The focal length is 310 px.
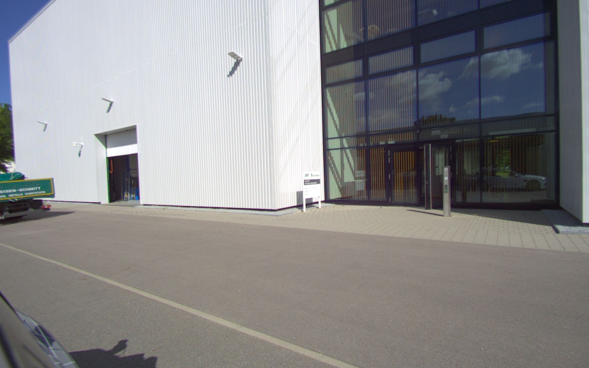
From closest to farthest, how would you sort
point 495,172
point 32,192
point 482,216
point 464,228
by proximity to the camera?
point 464,228 → point 482,216 → point 495,172 → point 32,192

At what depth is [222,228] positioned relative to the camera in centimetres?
896

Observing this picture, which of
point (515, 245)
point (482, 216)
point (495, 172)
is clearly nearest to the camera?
point (515, 245)

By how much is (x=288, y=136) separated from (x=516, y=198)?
8.19 meters

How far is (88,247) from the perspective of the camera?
7.37m

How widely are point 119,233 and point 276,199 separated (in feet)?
17.1

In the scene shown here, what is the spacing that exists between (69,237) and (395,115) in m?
12.1

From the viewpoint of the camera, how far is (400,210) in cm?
1130

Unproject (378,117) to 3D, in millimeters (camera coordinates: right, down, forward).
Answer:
(3548, -2732, 13062)

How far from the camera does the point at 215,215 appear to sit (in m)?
11.8

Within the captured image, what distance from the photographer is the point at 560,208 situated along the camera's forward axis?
9.98 metres

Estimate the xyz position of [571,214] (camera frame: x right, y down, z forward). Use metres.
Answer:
(7.58, 0.82, 8.61)

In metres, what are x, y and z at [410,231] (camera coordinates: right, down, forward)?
(2.79, 1.10, 7.48)

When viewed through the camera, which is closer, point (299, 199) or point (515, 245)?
point (515, 245)

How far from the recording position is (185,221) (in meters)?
10.7

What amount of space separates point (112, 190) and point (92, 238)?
17.9 metres

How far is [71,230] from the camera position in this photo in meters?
10.2

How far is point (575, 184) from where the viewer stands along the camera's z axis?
26.7 ft

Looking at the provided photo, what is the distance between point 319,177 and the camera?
41.3 feet

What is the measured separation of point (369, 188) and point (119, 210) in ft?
41.0

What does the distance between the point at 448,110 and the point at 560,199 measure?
447 centimetres

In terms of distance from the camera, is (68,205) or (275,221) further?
(68,205)

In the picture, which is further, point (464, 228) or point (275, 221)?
point (275, 221)
